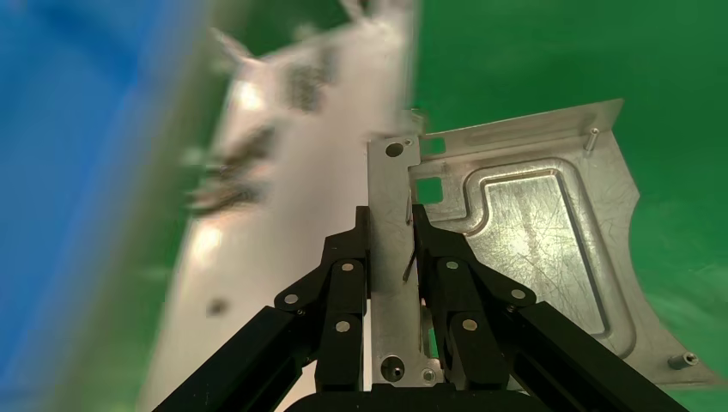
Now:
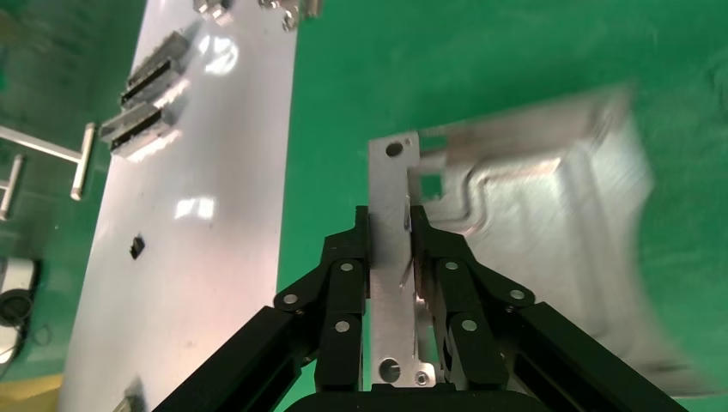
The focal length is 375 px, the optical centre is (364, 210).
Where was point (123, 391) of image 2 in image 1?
out of view
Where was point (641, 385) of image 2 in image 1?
on the gripper
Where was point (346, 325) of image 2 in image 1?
on the gripper
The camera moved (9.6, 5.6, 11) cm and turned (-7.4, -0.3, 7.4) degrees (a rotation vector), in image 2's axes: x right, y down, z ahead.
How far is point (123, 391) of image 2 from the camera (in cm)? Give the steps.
Match in image 1: out of view, so can't triangulate
Estimated depth ≈ 45.0 cm
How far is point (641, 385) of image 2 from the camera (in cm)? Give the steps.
Match in image 1: it moves with the camera, so can't triangulate
Estimated depth ≈ 7.6 cm
